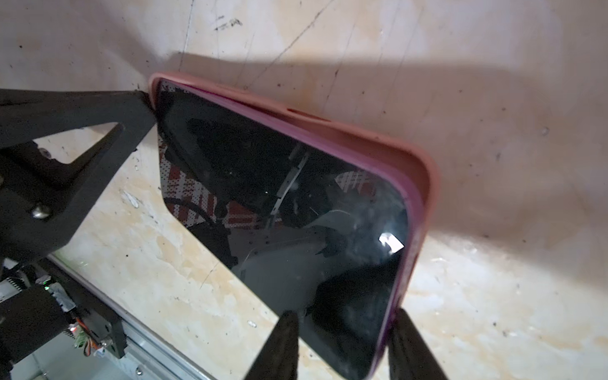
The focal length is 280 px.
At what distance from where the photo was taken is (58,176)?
165mm

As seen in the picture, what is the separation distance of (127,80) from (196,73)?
5.9 centimetres

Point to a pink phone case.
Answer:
(421, 171)

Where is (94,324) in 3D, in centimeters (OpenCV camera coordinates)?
(-23.5, 14.3, 36.8)

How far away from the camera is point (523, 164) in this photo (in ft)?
0.273

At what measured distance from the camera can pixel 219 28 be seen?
5.01 inches

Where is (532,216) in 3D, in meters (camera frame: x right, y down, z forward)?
(0.080, 0.009, 0.088)

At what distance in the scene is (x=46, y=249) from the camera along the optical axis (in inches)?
6.08

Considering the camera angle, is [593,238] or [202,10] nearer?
[593,238]

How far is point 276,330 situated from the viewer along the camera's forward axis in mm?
86

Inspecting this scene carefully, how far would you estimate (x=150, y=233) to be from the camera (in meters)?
0.239

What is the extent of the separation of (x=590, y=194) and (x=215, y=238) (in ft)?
0.489

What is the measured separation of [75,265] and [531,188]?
441 mm

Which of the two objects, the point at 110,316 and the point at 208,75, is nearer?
the point at 208,75

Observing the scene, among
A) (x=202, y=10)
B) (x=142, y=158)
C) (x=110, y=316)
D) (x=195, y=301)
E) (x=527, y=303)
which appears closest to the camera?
(x=527, y=303)

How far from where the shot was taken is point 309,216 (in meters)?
0.096

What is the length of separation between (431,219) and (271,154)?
6.7 cm

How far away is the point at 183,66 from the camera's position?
0.149 m
